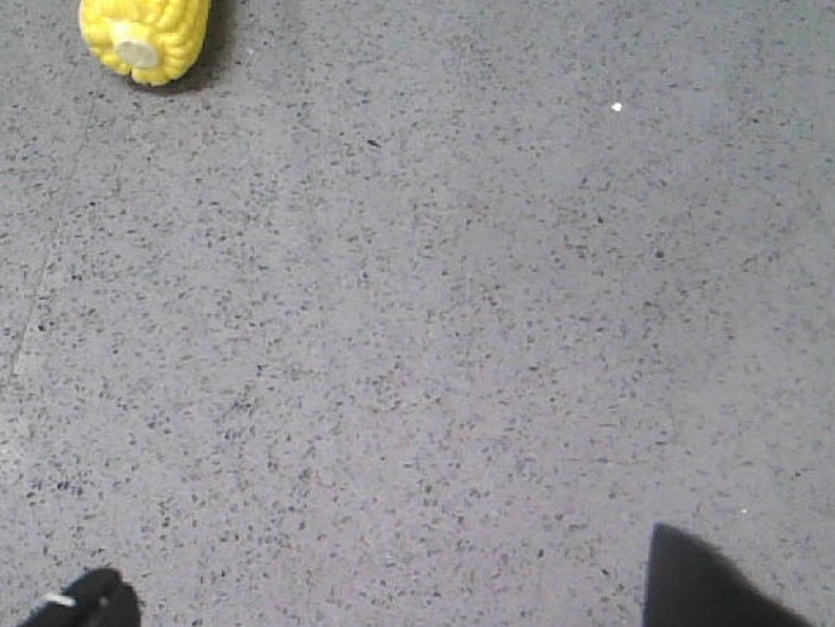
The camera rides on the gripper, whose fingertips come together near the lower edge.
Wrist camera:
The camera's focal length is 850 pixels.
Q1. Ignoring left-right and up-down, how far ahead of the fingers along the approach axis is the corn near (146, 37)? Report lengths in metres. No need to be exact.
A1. Roughly 0.28 metres.

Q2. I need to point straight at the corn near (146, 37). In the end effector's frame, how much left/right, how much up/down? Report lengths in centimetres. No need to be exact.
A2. 10 centimetres left; 8 centimetres up.

